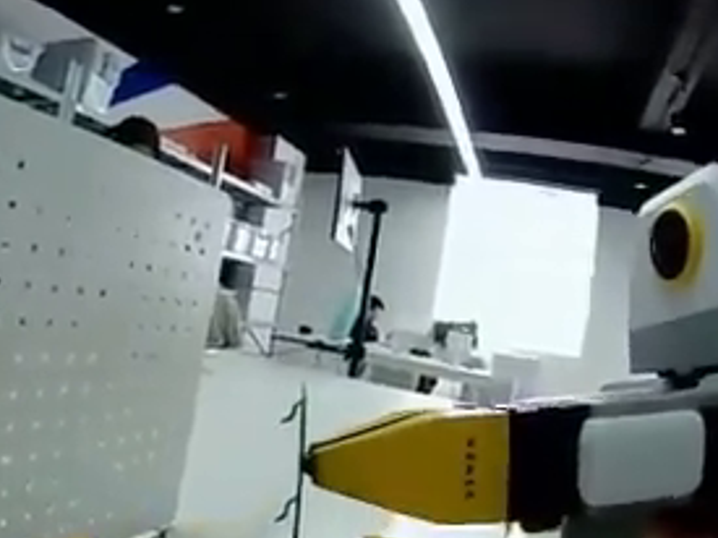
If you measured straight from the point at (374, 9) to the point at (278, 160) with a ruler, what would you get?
Roughly 2.15 m.

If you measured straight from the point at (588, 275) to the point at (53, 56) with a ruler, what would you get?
Roughly 5.09 m.

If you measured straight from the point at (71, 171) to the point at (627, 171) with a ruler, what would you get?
Roughly 5.95 m.

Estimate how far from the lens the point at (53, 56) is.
Roughly 2.58 m.

